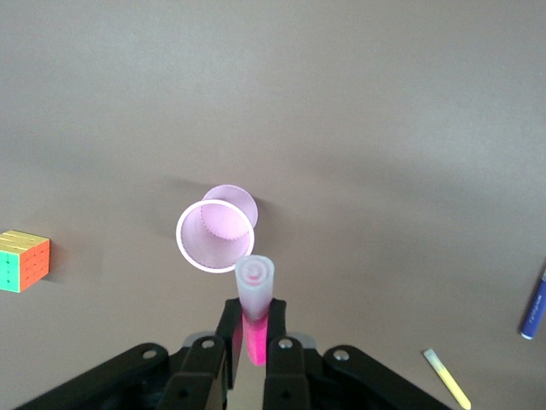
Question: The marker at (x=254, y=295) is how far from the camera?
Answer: The camera is 0.143 m from the marker at (x=254, y=295).

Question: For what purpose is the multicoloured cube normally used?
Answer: Solving as a puzzle

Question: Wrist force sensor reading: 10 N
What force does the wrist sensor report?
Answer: 10 N

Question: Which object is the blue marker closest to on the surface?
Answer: The blue marker is closest to the yellow marker.

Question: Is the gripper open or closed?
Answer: The gripper is closed around an object.

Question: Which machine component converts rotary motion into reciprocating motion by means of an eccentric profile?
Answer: A cam

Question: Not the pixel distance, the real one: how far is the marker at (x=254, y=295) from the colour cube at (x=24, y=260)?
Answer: They're about 0.455 m apart.

